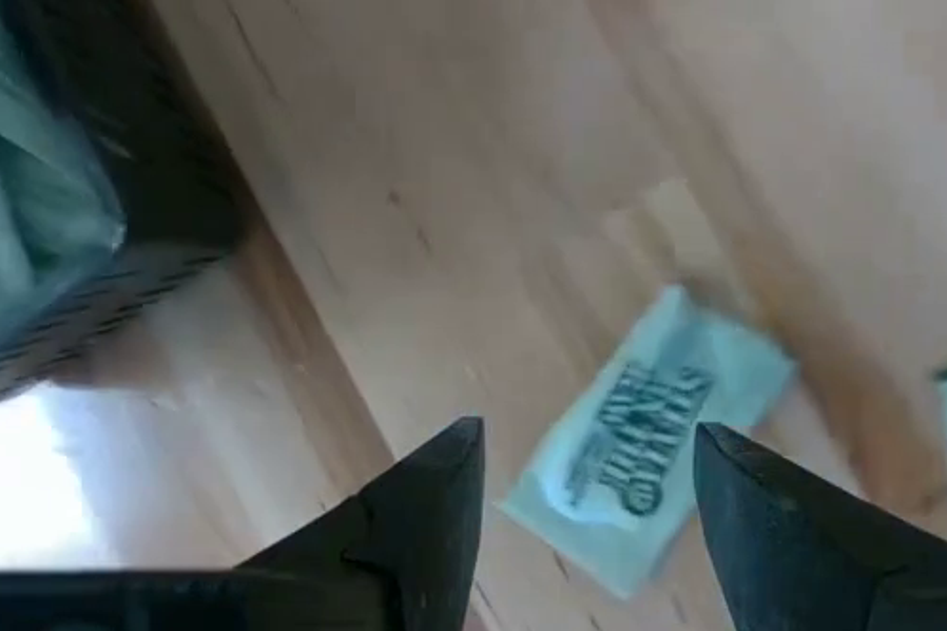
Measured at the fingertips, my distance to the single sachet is 2.6 centimeters.
